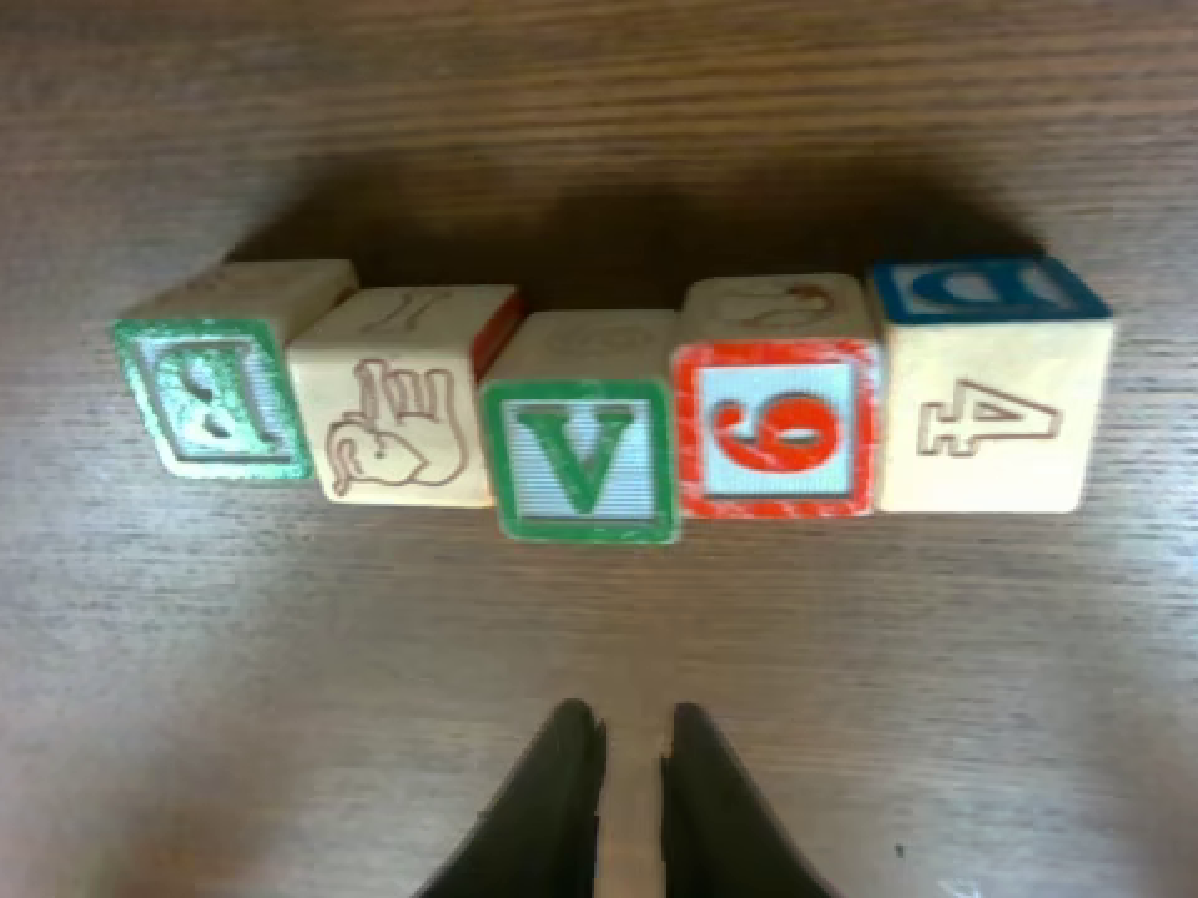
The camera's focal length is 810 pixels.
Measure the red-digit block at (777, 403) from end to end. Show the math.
Real size ≈ 3.9 cm
Edge pixels: (777, 278), (777, 517)
Size in pixels = 517 - 278 = 239 px
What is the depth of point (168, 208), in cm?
15.0
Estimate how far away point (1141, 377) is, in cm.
13.8
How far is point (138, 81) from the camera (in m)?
0.139
